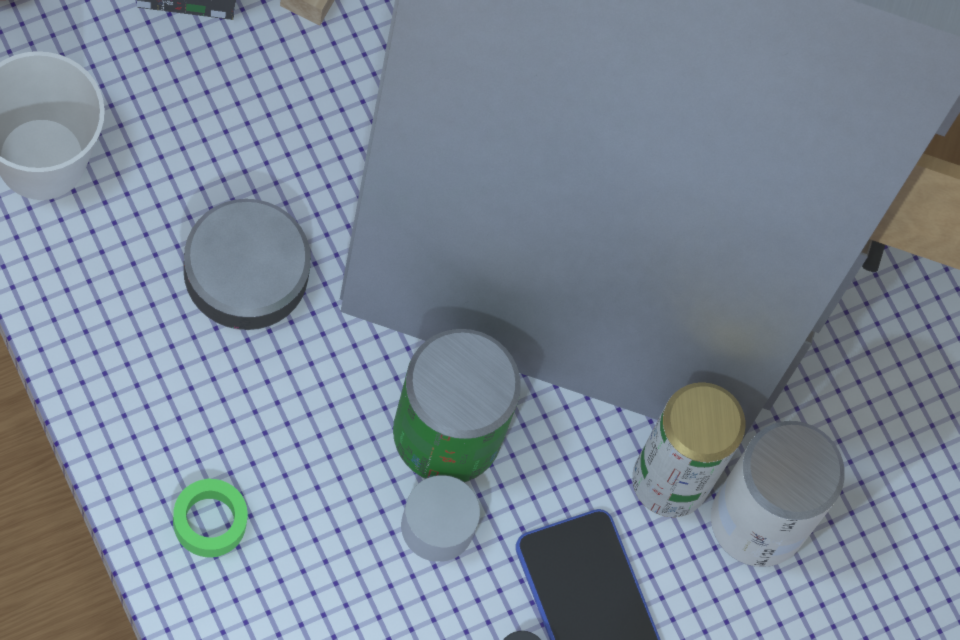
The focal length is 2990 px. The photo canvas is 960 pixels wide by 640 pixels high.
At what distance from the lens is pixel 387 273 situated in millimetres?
1944

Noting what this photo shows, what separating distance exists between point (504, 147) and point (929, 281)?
48.9cm

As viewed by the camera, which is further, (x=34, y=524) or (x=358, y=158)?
(x=34, y=524)

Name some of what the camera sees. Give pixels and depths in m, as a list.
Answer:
- can (688, 449): 1.887 m

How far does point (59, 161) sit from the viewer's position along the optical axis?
2.046 meters

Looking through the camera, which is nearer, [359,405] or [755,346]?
[755,346]

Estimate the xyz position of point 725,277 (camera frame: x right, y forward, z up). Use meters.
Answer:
(0.146, 1.780, 0.025)

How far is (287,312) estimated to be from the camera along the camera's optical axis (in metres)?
2.017

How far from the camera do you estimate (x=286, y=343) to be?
2.023 m

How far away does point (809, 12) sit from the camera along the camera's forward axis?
1.459 meters

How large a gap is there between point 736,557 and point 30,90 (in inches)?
22.45

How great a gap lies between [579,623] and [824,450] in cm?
20.3

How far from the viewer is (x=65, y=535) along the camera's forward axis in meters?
2.764

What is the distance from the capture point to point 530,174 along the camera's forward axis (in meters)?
1.734

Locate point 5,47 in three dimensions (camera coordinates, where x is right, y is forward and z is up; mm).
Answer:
(-329, 2075, 189)

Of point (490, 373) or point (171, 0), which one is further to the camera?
point (171, 0)

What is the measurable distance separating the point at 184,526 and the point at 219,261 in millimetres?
182

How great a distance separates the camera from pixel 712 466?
74.83 inches
